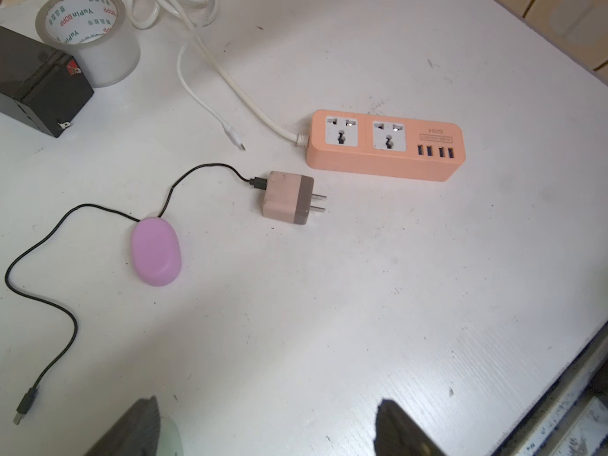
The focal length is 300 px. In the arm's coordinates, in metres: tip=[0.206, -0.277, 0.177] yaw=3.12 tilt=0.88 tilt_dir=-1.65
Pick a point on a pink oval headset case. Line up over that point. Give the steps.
Pink oval headset case: at (156, 251)
Going straight down, the gripper lands at: (252, 395)
Offset right in the image ≈ -0.086 m
Offset up in the image ≈ 0.108 m
Image right, in the arm's axes = (cos(yaw), sin(yaw)) = (cos(3.12), sin(3.12)) = (-1.000, 0.022)
Image up, in the arm's axes = (-sin(yaw), cos(yaw)) = (-0.022, -1.000)
Move = offset right × image right + offset up × image up = -0.086 × (-1.000, 0.022) + 0.108 × (-0.022, -1.000) = (0.084, -0.110) m
Goal = tip + move = (0.206, -0.277) + (0.084, -0.110) = (0.290, -0.387) m
Distance to move = √(0.084² + (-0.110)²) = 0.138 m
Lined up before moving (within 0.02 m)? 0.138 ≥ 0.02, so no
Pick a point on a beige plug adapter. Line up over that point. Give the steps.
Beige plug adapter: at (287, 197)
Going straight down, the gripper lands at: (252, 395)
Offset right in the image ≈ 0.030 m
Offset up in the image ≈ 0.161 m
Image right, in the arm's axes = (cos(yaw), sin(yaw)) = (cos(3.12), sin(3.12)) = (-1.000, 0.022)
Image up, in the arm's axes = (-sin(yaw), cos(yaw)) = (-0.022, -1.000)
Move = offset right × image right + offset up × image up = 0.030 × (-1.000, 0.022) + 0.161 × (-0.022, -1.000) = (-0.034, -0.160) m
Goal = tip + move = (0.206, -0.277) + (-0.034, -0.160) = (0.172, -0.437) m
Distance to move = √((-0.034)² + (-0.160)²) = 0.164 m
Lined up before moving (within 0.02 m)? 0.164 ≥ 0.02, so no
